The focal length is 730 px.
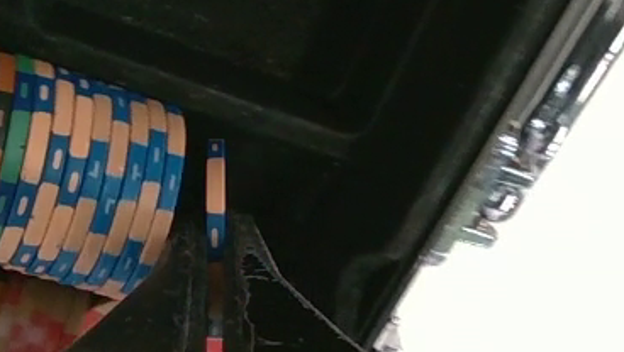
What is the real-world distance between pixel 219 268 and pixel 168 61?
0.150 ft

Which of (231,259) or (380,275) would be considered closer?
(231,259)

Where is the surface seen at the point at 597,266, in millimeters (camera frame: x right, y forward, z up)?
(77, 209, -24)

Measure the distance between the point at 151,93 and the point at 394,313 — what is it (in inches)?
2.67

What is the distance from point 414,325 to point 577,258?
47 millimetres

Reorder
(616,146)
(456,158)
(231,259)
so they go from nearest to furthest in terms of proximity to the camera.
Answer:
(231,259), (456,158), (616,146)

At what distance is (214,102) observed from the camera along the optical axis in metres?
0.138

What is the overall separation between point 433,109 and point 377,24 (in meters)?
0.025

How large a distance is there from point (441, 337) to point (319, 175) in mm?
76

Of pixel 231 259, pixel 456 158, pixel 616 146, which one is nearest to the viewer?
pixel 231 259

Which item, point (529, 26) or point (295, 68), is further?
point (295, 68)

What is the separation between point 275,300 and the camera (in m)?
0.097

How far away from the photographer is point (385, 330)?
159mm

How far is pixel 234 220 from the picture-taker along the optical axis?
0.135 metres

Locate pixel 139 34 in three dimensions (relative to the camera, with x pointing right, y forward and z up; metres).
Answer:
(-0.035, 0.143, 0.029)

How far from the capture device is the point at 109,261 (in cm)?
12.9

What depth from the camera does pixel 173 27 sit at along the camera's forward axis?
14.8 cm

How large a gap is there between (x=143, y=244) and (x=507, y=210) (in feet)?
0.244

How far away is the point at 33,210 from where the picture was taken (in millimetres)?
120

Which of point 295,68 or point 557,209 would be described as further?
point 557,209

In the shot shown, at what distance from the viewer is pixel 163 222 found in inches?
5.09

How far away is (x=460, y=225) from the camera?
0.490 ft

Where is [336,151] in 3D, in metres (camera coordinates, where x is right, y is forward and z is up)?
(0.004, 0.148, 0.005)
